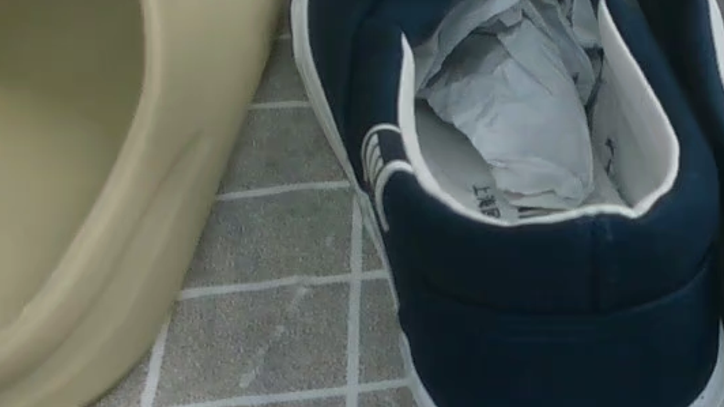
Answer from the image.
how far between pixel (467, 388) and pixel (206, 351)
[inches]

4.0 in

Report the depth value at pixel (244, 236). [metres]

0.357 m

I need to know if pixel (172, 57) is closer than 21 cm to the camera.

no

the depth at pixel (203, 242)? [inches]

14.1 in

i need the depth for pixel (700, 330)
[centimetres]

23.8 cm

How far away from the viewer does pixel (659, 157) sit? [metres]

0.249 m

